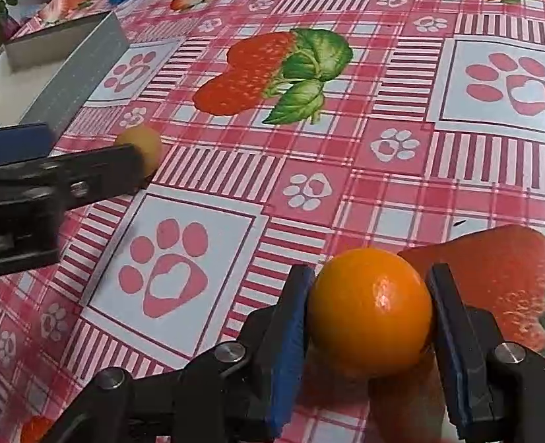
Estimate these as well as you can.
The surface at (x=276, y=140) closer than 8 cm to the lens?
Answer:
No.
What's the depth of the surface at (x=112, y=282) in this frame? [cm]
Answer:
17.0 cm or so.
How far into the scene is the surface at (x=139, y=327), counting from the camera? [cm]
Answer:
15.3 cm.
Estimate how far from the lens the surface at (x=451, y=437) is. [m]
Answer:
About 0.097 m from the camera.
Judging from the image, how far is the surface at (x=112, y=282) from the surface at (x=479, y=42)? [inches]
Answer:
Estimated: 8.3 in.
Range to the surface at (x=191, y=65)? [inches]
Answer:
Estimated at 9.6 in.
